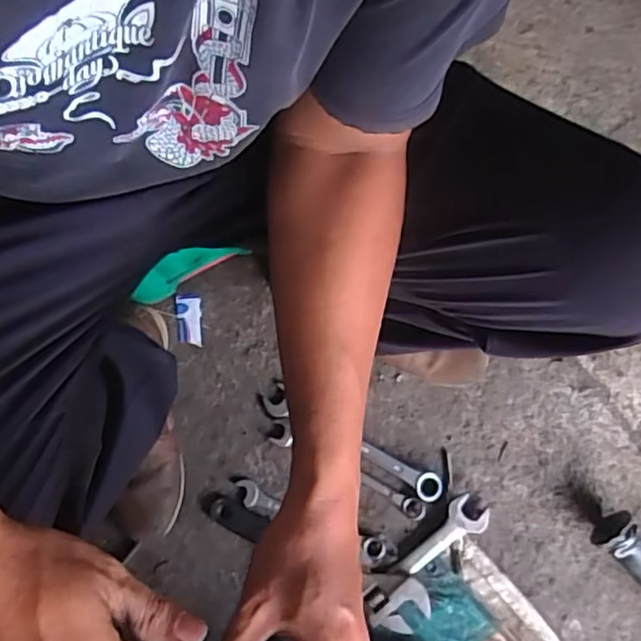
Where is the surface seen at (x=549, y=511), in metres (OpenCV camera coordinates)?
(0.297, 0.247, 0.806)

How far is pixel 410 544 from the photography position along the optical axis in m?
0.794

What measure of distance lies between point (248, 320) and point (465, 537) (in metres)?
0.400

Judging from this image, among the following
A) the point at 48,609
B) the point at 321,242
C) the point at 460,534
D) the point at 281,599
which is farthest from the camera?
the point at 460,534

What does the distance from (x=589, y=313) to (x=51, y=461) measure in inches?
13.99

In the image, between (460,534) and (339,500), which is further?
(460,534)

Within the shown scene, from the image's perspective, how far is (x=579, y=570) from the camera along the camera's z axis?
2.608ft

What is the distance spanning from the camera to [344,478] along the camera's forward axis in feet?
1.231

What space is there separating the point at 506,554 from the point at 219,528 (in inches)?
14.52

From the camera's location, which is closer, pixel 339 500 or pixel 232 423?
pixel 339 500

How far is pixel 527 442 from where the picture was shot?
0.821 meters

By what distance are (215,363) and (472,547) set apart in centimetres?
41.0

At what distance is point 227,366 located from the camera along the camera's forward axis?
82.8 cm

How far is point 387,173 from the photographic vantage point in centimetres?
38.7

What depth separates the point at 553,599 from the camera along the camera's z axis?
79.1cm

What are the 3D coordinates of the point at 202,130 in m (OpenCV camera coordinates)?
(-0.067, -0.108, 0.353)

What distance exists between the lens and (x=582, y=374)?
2.706ft

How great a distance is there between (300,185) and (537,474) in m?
0.593

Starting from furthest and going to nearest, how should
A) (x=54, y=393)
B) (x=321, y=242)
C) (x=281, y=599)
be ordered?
1. (x=54, y=393)
2. (x=321, y=242)
3. (x=281, y=599)

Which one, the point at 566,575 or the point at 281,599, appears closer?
the point at 281,599

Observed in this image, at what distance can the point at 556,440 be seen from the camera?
0.820 metres

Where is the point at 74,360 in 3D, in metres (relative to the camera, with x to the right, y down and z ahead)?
(-0.180, 0.029, 0.455)

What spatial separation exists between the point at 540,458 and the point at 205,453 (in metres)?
0.439
